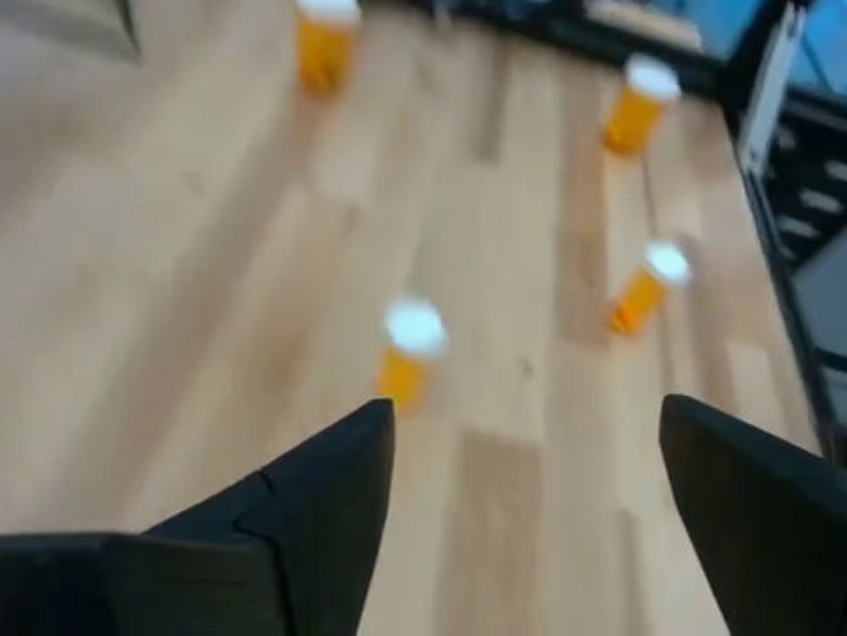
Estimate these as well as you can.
How far forward of the tool tip is the orange bottle near 664,274, along the tool axis?
0.222 m

Report the distance the white cap near 417,333 lies ahead of the fingertips along the gripper's heading.
0.144 m

Would you say the white cap near 417,333 is left or right of the gripper?
left

How far must the arm move sideways so the gripper is aligned with the orange bottle near 664,274?
right by 0.098 m

